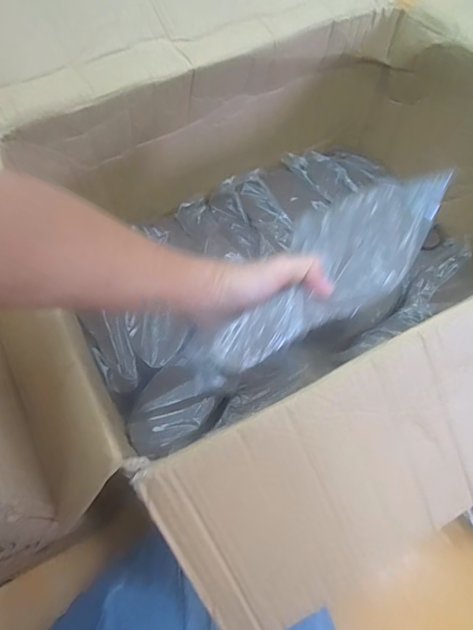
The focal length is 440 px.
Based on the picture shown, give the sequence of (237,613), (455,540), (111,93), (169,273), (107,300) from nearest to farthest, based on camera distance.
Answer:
(107,300) < (169,273) < (237,613) < (111,93) < (455,540)

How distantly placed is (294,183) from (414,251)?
386 millimetres

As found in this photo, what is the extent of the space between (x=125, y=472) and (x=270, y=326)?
14.4 cm

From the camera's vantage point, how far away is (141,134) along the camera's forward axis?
57.5cm

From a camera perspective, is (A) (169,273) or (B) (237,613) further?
(B) (237,613)

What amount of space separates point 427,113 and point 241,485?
1.950ft

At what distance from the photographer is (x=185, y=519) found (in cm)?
31.6

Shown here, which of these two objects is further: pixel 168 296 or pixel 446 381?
pixel 446 381

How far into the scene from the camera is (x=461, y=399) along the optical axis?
371 millimetres

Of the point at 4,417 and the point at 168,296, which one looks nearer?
the point at 168,296

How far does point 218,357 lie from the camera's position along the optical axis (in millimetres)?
319

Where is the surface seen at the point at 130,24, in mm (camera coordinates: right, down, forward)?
(-124, -338, 513)

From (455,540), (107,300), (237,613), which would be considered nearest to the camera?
(107,300)

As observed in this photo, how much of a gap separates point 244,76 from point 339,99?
0.20m

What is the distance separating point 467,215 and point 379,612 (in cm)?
56.3

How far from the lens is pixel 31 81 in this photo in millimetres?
481

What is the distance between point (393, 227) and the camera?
1.280ft

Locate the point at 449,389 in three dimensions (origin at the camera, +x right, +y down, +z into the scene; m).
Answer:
(0.177, 0.061, 0.366)

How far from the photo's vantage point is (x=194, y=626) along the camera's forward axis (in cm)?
42.7

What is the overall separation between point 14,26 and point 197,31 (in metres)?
0.20

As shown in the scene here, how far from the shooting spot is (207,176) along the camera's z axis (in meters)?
0.71

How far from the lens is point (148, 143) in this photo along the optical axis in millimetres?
597

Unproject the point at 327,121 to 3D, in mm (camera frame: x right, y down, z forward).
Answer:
(152, -322, 734)
